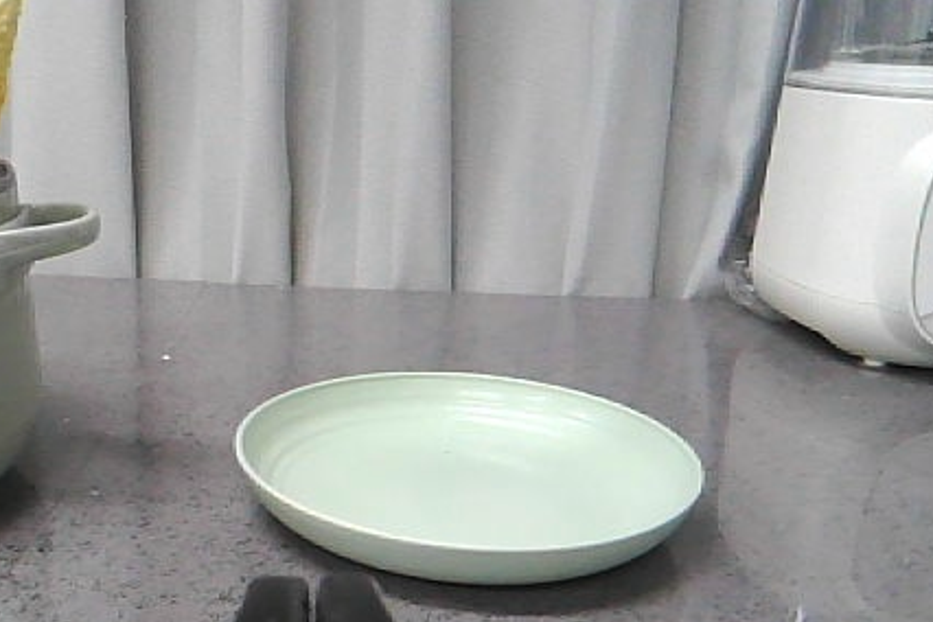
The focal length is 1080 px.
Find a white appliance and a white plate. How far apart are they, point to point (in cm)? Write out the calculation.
White appliance: at (888, 215), depth ≈ 62.9 cm
White plate: at (458, 478), depth ≈ 48.5 cm
Offset across the image ≈ 29.8 cm
Depth offset = 62.9 - 48.5 = 14.4 cm
Distance = sqrt(offset across the image^2 + depth offset^2) = sqrt(29.8^2 + 14.4^2) = 33.1 cm
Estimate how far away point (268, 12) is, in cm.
78.7
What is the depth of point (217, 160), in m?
0.85
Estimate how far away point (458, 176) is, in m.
0.84
